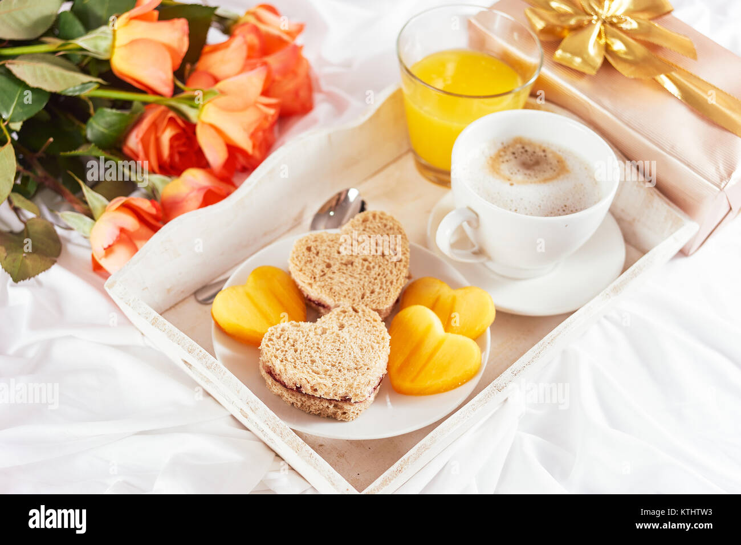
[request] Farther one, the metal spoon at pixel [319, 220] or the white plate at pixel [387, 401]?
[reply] I think the metal spoon.
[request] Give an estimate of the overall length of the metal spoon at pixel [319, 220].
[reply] It's 13.4 cm long.
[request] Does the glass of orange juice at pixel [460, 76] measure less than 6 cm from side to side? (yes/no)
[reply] No
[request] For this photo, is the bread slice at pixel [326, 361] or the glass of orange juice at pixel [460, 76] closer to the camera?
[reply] The bread slice is nearer the lens.
